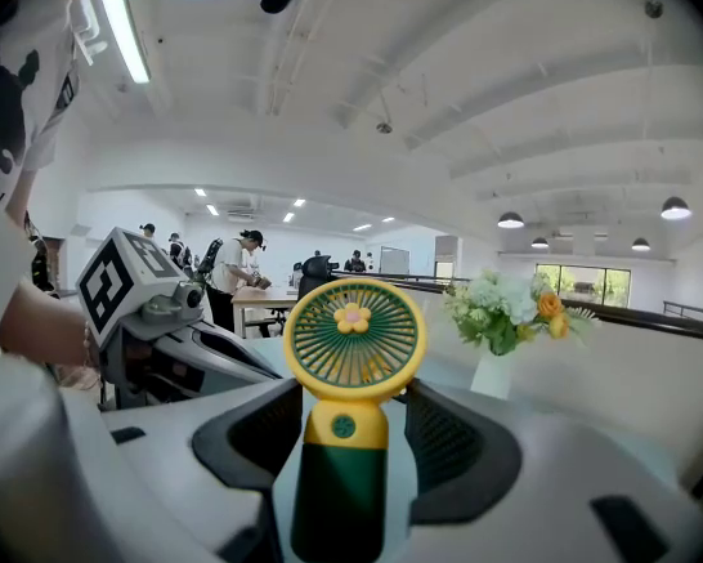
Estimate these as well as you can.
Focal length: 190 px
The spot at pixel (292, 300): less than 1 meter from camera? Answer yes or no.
no
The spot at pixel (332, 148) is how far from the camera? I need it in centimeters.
I'd say 294.5 centimeters.
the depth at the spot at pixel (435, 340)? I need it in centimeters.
Approximately 70.5 centimeters.
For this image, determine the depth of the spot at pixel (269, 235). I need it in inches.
The spot at pixel (269, 235) sits about 194.1 inches away.
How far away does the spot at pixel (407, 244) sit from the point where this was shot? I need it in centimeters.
Maybe 540.5 centimeters.
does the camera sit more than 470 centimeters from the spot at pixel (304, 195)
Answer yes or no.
no
